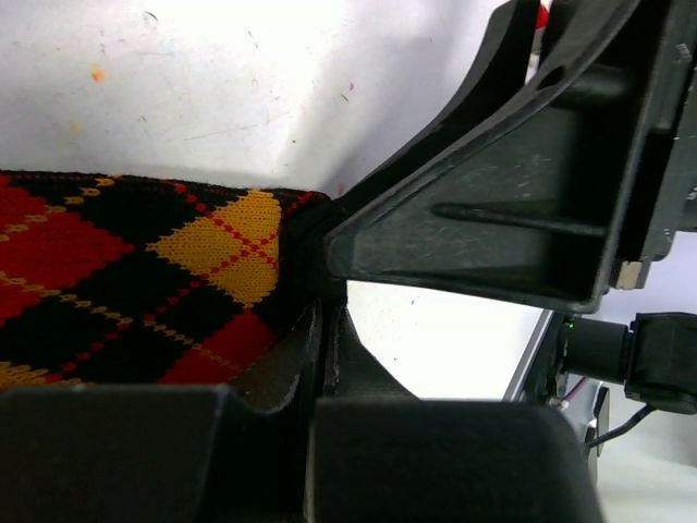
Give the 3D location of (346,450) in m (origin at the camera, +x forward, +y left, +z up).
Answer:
(0.031, 0.000, -0.014)

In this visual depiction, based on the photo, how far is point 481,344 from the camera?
0.313 meters

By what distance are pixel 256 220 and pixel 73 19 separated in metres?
0.065

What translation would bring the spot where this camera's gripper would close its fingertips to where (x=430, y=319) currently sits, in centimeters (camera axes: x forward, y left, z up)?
(9.6, -5.4, -1.4)

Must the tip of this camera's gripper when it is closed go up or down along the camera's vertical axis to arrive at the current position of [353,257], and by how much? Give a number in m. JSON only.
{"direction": "up", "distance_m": 0.020}

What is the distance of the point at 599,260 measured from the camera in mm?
119

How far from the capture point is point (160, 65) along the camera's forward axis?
0.364ft

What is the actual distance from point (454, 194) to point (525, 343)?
322mm

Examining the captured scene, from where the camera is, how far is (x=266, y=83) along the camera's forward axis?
0.138 meters

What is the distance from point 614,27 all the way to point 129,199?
0.417ft

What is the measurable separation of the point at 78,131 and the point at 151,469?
0.094 meters

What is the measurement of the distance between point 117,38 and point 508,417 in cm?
11.8

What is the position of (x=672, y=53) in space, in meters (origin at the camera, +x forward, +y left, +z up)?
(0.106, -0.082, 0.053)

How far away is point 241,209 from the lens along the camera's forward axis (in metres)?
0.127

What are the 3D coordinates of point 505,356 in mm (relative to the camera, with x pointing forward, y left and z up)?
(358, -134, -78)

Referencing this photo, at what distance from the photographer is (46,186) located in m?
0.092

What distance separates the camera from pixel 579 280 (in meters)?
0.125

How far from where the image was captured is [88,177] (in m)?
0.098

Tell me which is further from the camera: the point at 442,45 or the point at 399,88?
the point at 442,45

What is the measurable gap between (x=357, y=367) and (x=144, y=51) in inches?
3.72

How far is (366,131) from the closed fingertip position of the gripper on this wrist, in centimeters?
8.2

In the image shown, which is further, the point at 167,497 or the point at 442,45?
the point at 442,45

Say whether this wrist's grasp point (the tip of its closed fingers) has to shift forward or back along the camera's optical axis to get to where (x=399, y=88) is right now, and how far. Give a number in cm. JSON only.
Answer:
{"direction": "forward", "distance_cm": 4.8}

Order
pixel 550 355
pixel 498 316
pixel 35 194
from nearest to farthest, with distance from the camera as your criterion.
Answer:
pixel 35 194, pixel 498 316, pixel 550 355

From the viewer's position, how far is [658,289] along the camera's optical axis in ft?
2.228

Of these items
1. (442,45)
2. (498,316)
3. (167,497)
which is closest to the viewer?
(167,497)

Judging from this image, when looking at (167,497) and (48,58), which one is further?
(48,58)
